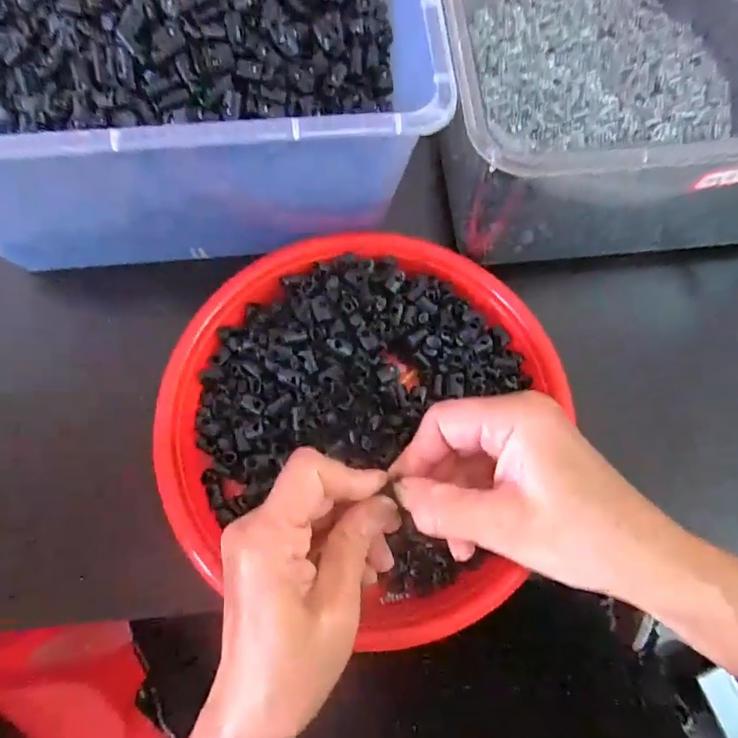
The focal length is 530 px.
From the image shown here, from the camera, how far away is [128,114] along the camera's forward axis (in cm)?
28.9

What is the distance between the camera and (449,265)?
34.8 centimetres

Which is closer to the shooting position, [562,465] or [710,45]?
[562,465]

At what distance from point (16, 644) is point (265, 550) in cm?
61.3

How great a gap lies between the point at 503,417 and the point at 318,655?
0.125 metres

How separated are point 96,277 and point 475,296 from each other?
0.522 metres

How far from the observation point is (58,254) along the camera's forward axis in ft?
1.111

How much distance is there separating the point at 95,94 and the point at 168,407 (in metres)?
0.184

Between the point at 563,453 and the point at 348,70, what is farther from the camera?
the point at 348,70

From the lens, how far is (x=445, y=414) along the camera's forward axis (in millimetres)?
247

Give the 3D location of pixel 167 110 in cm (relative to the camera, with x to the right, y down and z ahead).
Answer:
(-10.8, -13.9, 28.3)

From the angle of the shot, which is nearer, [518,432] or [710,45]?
[518,432]

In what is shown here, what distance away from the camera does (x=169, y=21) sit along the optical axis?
284mm

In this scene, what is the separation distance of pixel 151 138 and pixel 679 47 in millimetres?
403

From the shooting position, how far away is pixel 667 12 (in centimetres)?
41.5

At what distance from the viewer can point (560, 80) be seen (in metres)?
0.387

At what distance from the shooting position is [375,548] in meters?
0.256

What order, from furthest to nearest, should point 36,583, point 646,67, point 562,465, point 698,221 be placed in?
1. point 36,583
2. point 646,67
3. point 698,221
4. point 562,465

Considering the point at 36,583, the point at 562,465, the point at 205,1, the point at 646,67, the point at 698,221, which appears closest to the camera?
the point at 562,465

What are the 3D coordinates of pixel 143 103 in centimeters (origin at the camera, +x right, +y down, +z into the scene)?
(-12.3, -14.5, 28.8)

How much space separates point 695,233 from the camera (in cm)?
35.4

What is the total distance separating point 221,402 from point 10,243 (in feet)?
0.519

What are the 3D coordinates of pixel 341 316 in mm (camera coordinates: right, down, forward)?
(-17, -32, 321)
